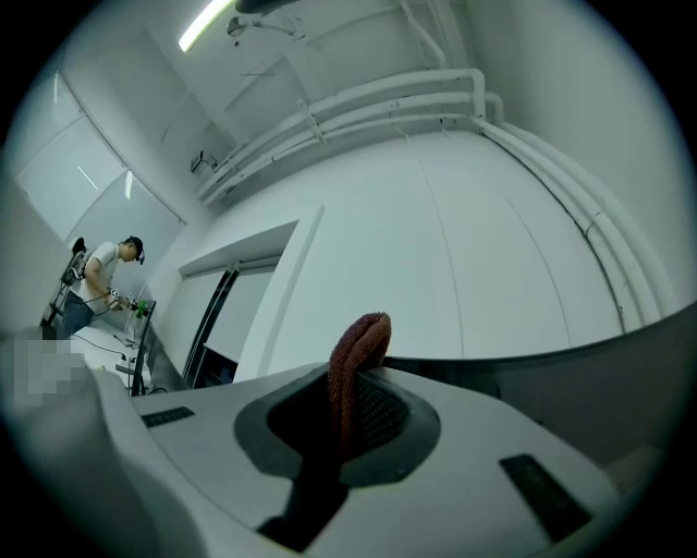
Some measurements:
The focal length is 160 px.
Question: Looking at this photo, what's the depth of the surface at [239, 265]? Reply in plain English.
Answer: About 1109 mm from the camera.

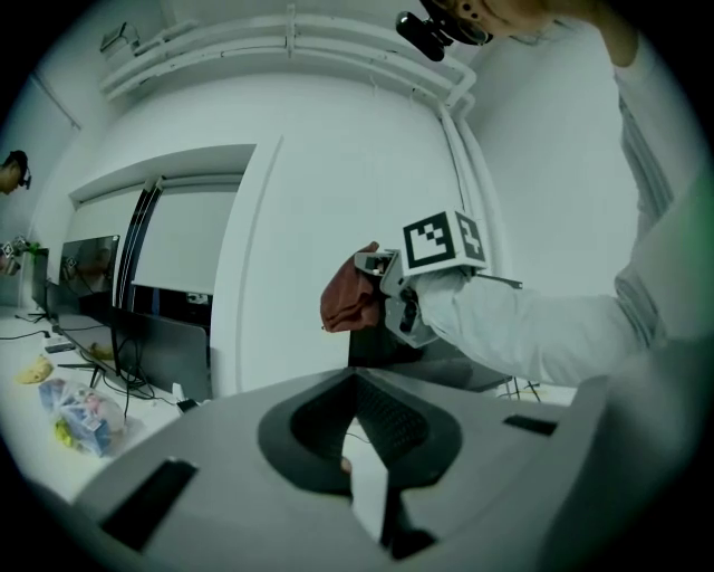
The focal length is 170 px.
Question: Looking at this photo, what's the depth of the surface at [491, 191]? Reply in plain English.
Answer: About 786 mm from the camera.

